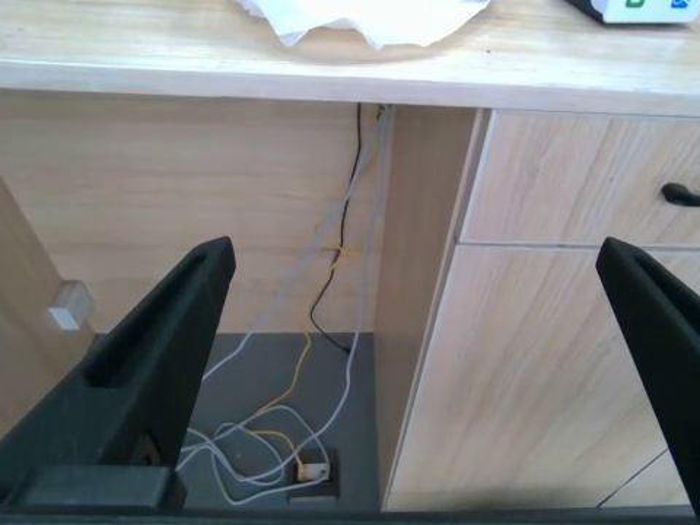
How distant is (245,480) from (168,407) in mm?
1087

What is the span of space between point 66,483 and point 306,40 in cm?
33.2

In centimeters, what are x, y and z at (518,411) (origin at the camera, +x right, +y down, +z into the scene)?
(22.7, 20.1, 63.1)

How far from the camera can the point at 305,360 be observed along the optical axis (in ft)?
4.095

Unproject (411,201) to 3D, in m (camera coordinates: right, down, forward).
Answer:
(0.081, -0.078, 0.623)

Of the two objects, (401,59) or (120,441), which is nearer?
(120,441)

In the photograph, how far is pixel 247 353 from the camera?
126.6 centimetres

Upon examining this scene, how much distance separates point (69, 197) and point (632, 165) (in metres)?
1.017

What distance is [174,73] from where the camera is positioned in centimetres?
29.9

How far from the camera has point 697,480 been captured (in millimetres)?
85

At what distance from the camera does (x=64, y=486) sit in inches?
2.59

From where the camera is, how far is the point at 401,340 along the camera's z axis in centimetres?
69.8

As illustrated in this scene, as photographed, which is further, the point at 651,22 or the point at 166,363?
the point at 651,22

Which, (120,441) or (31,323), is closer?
(120,441)

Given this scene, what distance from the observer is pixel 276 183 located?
38.11 inches

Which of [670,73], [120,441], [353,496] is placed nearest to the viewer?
[120,441]

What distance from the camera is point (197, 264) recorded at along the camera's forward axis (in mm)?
119

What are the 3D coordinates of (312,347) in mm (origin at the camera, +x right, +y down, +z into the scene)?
(-95, 224, 1272)

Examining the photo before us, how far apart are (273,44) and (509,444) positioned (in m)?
0.633

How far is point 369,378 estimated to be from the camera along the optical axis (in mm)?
1216

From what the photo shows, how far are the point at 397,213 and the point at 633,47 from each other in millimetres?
445

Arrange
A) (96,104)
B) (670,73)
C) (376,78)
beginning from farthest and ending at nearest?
(96,104)
(670,73)
(376,78)

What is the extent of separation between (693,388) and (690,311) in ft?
0.062
